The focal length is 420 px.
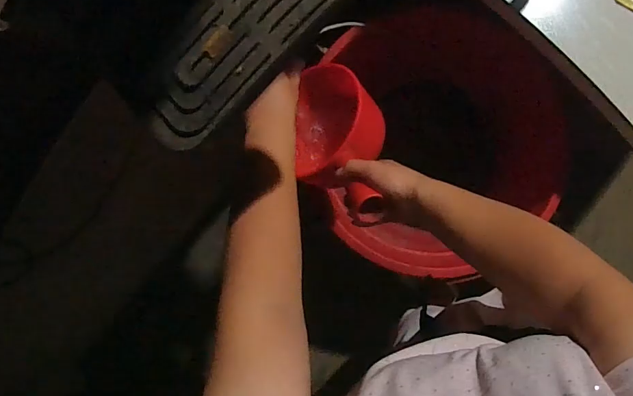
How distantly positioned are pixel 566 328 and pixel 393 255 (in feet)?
1.632

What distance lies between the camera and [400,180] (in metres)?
0.429

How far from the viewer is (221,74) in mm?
236

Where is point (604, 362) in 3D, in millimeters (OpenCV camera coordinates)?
(185, 114, 213)

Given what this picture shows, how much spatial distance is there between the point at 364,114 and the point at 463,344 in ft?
1.088

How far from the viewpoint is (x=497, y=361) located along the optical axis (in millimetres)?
256

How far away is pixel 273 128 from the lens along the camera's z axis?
419mm

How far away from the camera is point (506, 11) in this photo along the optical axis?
0.583 meters

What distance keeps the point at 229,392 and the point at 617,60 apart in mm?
703

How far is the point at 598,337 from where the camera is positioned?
0.764ft

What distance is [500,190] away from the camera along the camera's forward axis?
4.915 ft

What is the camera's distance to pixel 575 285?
26.8 centimetres

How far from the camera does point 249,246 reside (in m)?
0.332

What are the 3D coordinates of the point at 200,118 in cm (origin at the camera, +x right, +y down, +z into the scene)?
(-6.9, -4.6, 23.9)

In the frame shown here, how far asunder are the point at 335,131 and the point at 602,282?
458 millimetres

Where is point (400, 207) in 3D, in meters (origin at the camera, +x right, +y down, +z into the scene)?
(0.088, 0.010, 0.437)
